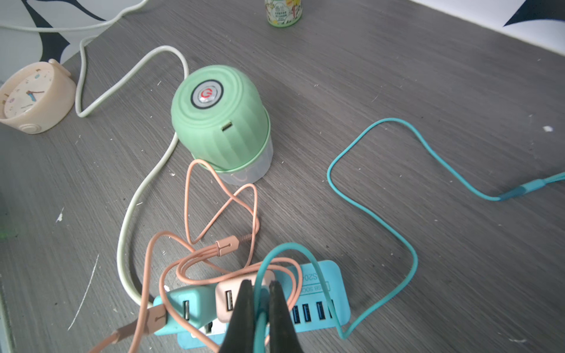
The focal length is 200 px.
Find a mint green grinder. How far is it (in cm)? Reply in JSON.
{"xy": [218, 112], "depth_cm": 15.5}
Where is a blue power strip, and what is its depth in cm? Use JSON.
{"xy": [310, 311], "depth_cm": 16.9}
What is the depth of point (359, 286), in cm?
19.6
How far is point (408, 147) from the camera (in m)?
0.236
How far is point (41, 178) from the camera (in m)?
0.318
